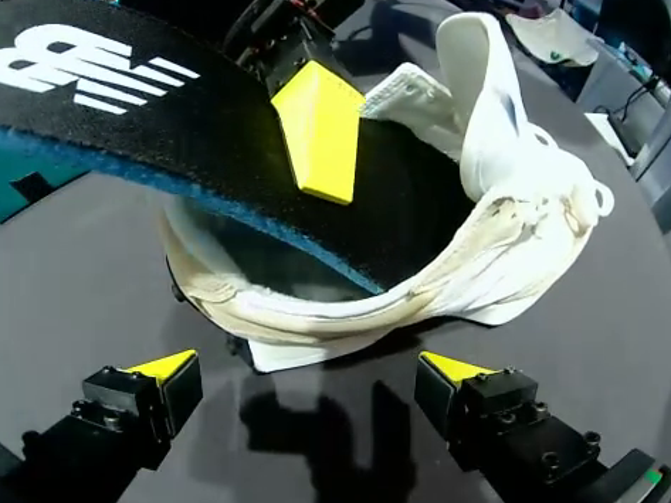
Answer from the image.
point (356,442) further than 21cm from cam
a. No
b. Yes
Answer: a
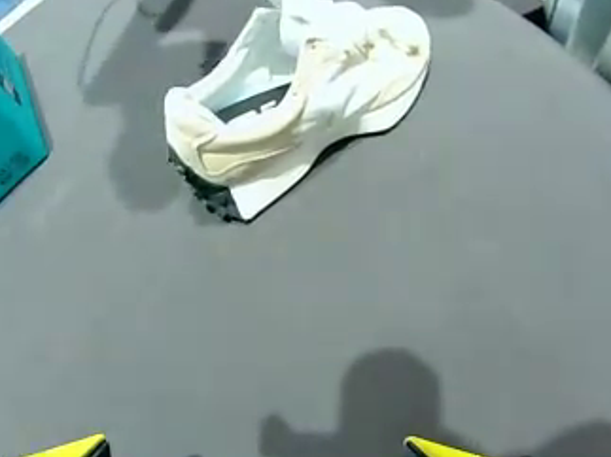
point (50,142) further than 100cm from cam
a. No
b. Yes
Answer: a
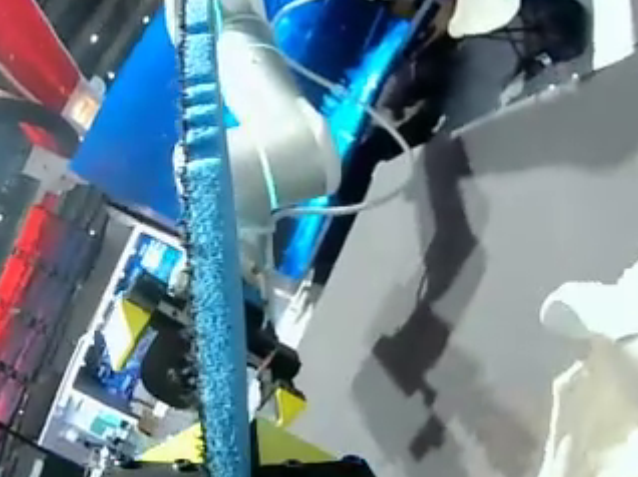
point (117,169) further than 100cm from cam
a. No
b. Yes
Answer: b
